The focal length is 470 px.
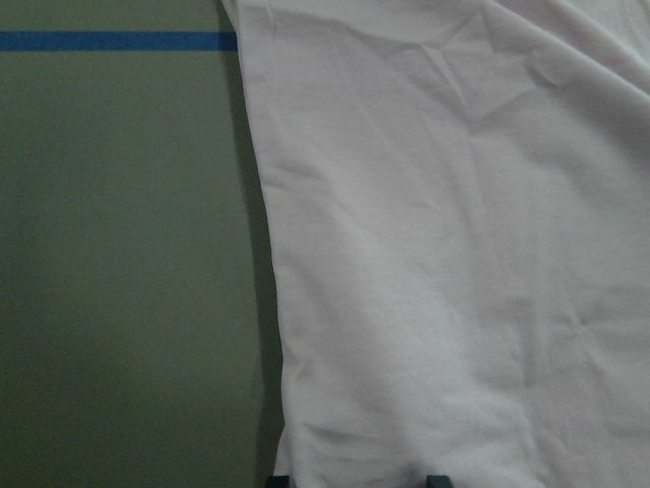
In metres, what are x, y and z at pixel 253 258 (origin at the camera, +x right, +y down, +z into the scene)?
(-0.029, 0.005, 0.190)

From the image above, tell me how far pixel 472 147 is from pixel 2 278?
20.0 cm

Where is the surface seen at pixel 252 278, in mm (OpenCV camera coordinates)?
(-29, 12, 188)

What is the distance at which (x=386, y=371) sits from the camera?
0.17 meters

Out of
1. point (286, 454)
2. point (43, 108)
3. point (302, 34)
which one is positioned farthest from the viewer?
point (302, 34)

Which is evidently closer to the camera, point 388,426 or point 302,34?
point 388,426

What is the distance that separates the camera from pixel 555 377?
0.19 m

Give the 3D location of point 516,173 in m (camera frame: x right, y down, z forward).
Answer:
(0.086, -0.033, 0.212)

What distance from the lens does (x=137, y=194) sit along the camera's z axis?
0.19 m

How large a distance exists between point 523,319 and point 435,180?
0.07m

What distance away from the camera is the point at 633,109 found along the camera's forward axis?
0.757 ft

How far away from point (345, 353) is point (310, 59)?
13.2 centimetres

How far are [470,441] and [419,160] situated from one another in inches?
4.59

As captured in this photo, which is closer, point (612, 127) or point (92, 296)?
point (92, 296)

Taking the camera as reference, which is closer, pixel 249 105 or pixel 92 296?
pixel 92 296

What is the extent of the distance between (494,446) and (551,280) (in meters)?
0.07

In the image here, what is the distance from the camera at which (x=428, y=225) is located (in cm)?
20.1

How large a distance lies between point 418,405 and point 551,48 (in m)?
0.18

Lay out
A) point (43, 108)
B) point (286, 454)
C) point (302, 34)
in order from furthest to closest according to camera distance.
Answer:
1. point (302, 34)
2. point (43, 108)
3. point (286, 454)

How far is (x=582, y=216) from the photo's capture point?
0.692 ft

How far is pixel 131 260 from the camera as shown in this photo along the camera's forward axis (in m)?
0.18

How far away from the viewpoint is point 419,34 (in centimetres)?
22.6

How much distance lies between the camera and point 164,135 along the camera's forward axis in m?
0.20
